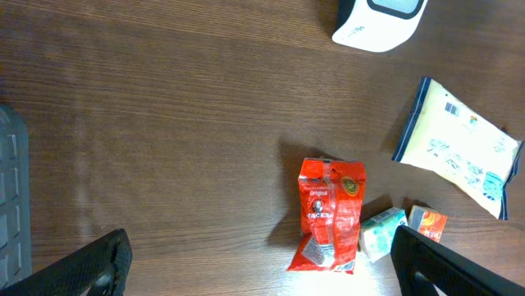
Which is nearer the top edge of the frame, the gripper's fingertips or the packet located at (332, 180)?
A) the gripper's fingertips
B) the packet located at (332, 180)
B) the packet located at (332, 180)
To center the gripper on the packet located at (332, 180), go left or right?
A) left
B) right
B) right
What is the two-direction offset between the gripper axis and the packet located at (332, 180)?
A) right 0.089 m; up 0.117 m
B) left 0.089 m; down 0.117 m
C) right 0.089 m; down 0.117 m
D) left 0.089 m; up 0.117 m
C) right 0.089 m; down 0.117 m
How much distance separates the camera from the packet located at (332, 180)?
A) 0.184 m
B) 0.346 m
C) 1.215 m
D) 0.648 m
B) 0.346 m
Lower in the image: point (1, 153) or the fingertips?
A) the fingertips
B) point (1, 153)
A) the fingertips
